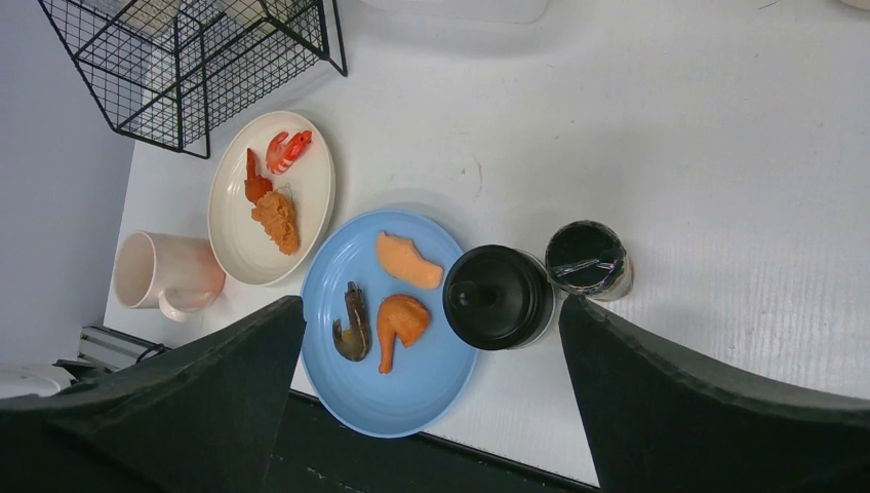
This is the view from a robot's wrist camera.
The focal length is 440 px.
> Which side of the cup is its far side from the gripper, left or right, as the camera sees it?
left
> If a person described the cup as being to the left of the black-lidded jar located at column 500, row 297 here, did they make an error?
no
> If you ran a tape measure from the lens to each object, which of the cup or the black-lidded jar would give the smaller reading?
the black-lidded jar
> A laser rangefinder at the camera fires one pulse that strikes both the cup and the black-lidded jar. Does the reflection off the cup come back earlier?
no
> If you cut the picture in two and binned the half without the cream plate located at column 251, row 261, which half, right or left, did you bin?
right
